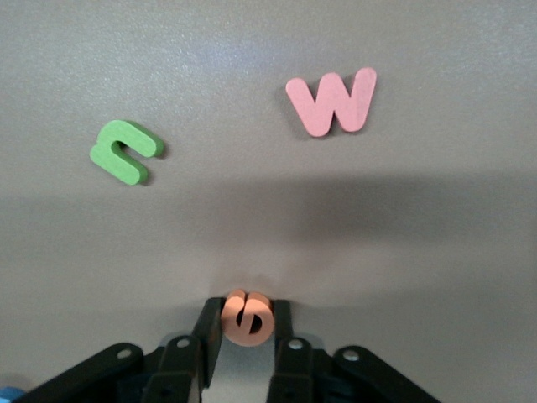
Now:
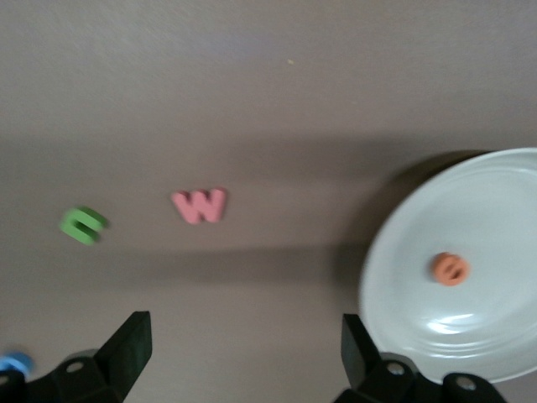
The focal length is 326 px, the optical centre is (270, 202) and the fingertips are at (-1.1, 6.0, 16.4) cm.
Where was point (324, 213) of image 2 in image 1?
out of view
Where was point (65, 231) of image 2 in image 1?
[98, 159]
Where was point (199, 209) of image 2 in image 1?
[330, 109]
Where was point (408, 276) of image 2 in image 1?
out of view
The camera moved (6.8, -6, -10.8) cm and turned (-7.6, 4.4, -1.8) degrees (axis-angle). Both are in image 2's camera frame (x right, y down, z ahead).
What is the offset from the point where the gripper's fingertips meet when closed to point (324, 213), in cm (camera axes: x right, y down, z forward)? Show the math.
Same point in image 1: out of view, so can't triangulate
Depth by eye ≈ 24.4 cm
Right of the camera = (x − centre x) × depth / focal length = (324 − 270) × 24.4 / 326 = 4.0 cm
Down from the camera = (y − centre y) × depth / focal length = (213 − 202) × 24.4 / 326 = 0.8 cm
From the fingertips = (right, down, depth) − fingertips = (4.0, 0.8, 24.4) − (-1.1, 6.0, 16.4) = (5.1, -5.2, 8.0) cm
Is that point where the fingertips would close? no
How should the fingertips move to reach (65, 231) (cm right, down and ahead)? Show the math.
Same point in image 1: (98, 159)
Lens distortion: small
Corrected for the turn = (98, 159) rotated by (7.6, -4.4, 1.8) degrees = (61, 105)
Shift in y = 105 − 231 = -126 px
Pixels from centre = 105 − 202 = -97 px
Depth = (focal length × move down − pixels from centre × move ahead) / shift = (326 × (-6) − (-97) × (-10.8)) / (-126) = (-1956 − 1047.6) / (-126) = -3003.6 / (-126) = 23.8 cm
Right of the camera ≈ -15.1 cm
Down from the camera ≈ 2.1 cm
From the fingertips = (right, down, depth) − fingertips = (-15.1, 2.1, 23.8) − (-1.1, 6.0, 16.4) = (-14.0, -3.9, 7.4) cm
Is that point where the fingertips would close? no
